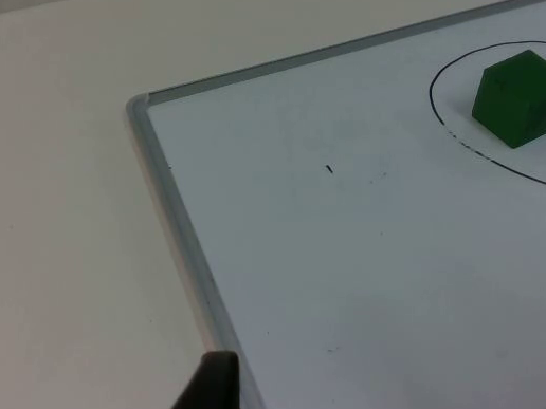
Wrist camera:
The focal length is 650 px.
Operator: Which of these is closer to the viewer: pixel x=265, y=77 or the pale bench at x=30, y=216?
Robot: The pale bench at x=30, y=216
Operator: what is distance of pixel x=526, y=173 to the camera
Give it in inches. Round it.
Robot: ~21 in
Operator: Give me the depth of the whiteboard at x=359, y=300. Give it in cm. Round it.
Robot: ~44 cm
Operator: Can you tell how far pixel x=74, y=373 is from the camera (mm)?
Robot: ~411 mm
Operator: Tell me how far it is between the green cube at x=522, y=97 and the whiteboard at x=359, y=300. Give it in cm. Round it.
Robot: ~21 cm
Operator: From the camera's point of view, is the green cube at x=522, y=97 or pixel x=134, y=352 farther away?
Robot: The green cube at x=522, y=97
